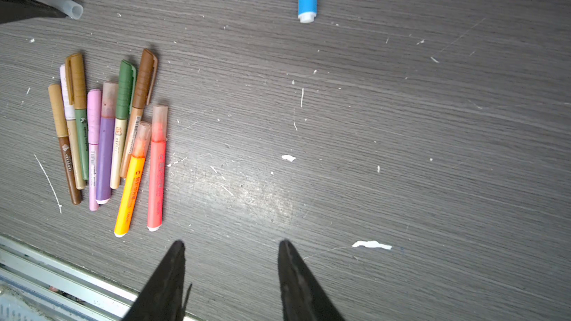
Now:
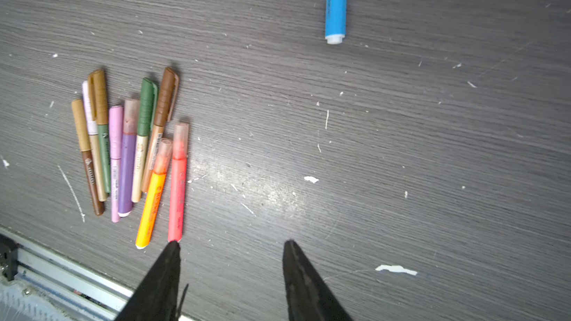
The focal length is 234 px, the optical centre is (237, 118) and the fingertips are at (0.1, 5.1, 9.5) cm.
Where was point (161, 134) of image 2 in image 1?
[140, 117]
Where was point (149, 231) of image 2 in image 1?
[128, 218]
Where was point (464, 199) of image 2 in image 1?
[432, 171]
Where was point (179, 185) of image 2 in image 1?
[158, 169]
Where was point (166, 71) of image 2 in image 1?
[145, 53]
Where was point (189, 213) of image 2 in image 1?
[169, 198]
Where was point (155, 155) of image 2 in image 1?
[134, 139]
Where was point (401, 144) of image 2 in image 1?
[372, 119]
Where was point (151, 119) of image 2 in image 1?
[130, 102]
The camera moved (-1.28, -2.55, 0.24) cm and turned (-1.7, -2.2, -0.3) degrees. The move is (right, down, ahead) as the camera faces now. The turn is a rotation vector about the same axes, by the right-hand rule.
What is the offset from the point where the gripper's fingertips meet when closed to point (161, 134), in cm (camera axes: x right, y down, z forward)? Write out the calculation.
Same point in image 1: (140, 117)
Lens distortion: small
Without the rotation = (140, 117) rotated by (1.7, 2.2, 0.3) degrees = (150, 110)
Disparity in y = 110 - 134 = -24 px
Pixels from centre = 110 - 118 = -8 px
Depth = (focal length * move down - pixels from centre * move ahead) / disparity = (234 * (-2.55) - (-8) * 0.24) / (-24) = (-596.7 - (-1.92)) / (-24) = -594.78 / (-24) = 24.8 cm
Right of the camera = (x - centre x) * depth / focal length = (161 - 237) * 24.8 / 234 = -8.1 cm
Down from the camera = (y - centre y) * depth / focal length = (134 - 118) * 24.8 / 234 = 1.7 cm
From the fingertips = (right, down, depth) - fingertips = (-8.1, 1.7, 24.8) - (0.1, 5.1, 9.5) = (-8.2, -3.4, 15.3) cm
Between the fingers? no
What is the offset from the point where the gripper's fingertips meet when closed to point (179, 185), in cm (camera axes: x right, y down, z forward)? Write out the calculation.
Same point in image 1: (158, 169)
Lens distortion: small
Without the rotation = (158, 169) rotated by (1.7, 2.2, 0.3) degrees = (168, 161)
Disparity in y = 161 - 185 = -24 px
Pixels from centre = 161 - 118 = 43 px
Depth = (focal length * move down - pixels from centre * move ahead) / disparity = (234 * (-2.55) - 43 * 0.24) / (-24) = (-596.7 - 10.32) / (-24) = -607.02 / (-24) = 25.3 cm
Right of the camera: about -6.3 cm
Down from the camera: about 6.8 cm
From the fingertips = (right, down, depth) - fingertips = (-6.3, 6.8, 25.3) - (0.1, 5.1, 9.5) = (-6.4, 1.7, 15.8) cm
Between the fingers? no
